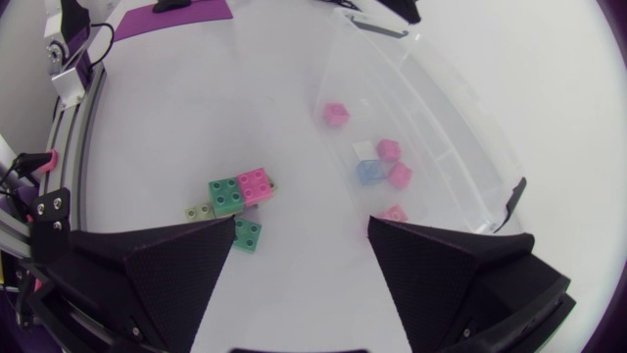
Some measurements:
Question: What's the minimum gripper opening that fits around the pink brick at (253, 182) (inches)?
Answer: 1.2 in

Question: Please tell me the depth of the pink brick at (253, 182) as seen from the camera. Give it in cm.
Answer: 23.0 cm

